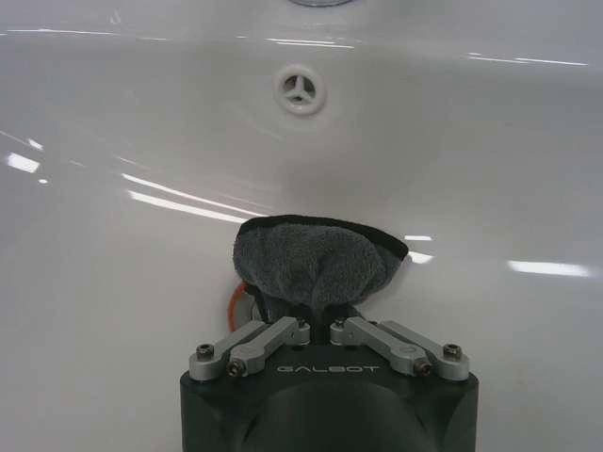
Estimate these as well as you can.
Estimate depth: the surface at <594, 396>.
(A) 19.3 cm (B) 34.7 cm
A
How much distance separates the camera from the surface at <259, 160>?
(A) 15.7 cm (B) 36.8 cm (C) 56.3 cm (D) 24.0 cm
D
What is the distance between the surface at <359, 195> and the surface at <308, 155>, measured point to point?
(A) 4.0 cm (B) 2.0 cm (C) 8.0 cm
A
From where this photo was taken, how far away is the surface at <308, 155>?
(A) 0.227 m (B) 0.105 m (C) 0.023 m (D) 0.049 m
A
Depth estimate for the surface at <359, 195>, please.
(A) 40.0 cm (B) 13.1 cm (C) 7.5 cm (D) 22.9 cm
D
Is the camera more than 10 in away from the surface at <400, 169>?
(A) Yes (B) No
B
